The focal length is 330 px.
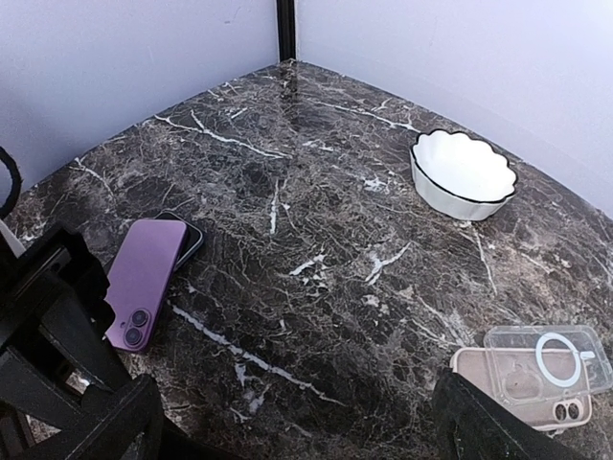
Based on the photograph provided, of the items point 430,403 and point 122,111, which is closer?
point 430,403

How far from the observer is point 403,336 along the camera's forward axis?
0.864 feet

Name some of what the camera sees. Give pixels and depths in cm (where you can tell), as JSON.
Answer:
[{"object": "white ring", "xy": [551, 356]}, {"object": "purple phone", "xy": [142, 281], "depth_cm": 28.3}]

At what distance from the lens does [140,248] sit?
30.9 centimetres

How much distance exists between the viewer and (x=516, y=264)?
306 millimetres

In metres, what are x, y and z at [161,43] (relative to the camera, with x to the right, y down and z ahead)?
(-0.253, -0.347, 0.506)

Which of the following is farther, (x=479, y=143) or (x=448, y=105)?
(x=448, y=105)

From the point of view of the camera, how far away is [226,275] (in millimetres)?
309

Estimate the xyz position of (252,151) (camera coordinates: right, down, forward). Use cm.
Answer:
(-6.2, -10.8, 43.9)

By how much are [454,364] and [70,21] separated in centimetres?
67.6

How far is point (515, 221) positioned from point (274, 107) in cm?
40.7

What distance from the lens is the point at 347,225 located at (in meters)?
0.348

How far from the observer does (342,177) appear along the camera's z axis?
0.400 meters

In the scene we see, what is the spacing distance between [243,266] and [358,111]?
0.341m

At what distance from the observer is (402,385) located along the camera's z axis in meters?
0.235

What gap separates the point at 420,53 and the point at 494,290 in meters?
0.431

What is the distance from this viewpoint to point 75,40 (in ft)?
1.275

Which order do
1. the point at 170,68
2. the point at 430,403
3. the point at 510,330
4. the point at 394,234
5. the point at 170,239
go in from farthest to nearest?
the point at 170,68
the point at 394,234
the point at 170,239
the point at 510,330
the point at 430,403
